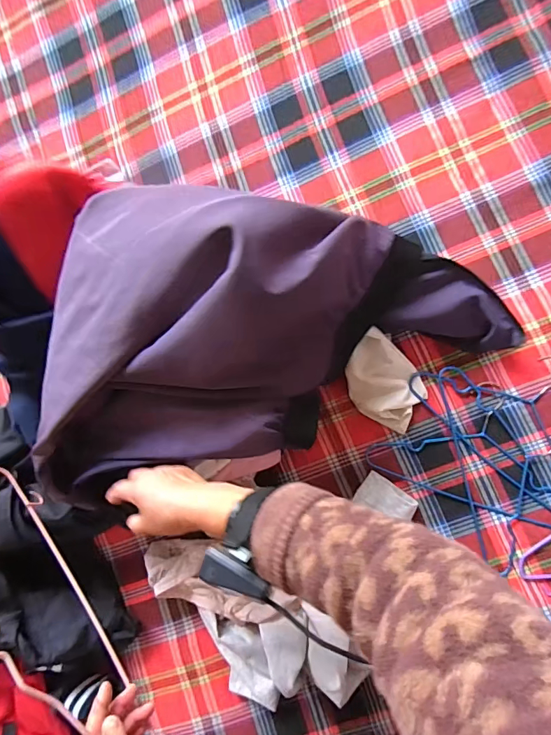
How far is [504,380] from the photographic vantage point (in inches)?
22.92

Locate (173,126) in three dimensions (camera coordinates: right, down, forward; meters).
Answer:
(-0.159, -0.375, 0.763)

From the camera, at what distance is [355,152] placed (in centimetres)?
69.2

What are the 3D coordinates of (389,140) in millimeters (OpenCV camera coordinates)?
(174, -327, 680)

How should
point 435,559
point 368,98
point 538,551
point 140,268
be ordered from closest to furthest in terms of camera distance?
point 435,559 < point 140,268 < point 538,551 < point 368,98

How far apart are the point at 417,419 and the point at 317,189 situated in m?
0.379

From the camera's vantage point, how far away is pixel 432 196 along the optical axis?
651 millimetres

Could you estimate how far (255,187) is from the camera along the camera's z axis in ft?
2.351

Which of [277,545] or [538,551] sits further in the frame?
[538,551]

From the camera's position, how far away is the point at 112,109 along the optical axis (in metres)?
0.794

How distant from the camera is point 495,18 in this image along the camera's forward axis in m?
0.670

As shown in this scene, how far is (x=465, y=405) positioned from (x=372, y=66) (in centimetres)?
52.8

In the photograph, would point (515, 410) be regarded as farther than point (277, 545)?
Yes

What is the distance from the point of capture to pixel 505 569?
528 millimetres

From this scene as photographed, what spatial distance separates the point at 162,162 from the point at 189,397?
0.460 m

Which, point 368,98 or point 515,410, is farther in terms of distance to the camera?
point 368,98

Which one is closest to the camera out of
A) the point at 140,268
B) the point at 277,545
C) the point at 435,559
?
the point at 435,559

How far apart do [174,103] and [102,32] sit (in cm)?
18.7

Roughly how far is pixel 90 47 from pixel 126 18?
0.075m

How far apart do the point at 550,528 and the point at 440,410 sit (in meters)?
0.212

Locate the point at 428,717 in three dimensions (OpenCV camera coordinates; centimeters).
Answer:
(7.8, 17.8, 19.2)

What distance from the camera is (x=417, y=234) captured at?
644 mm

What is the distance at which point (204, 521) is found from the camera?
40.6 cm
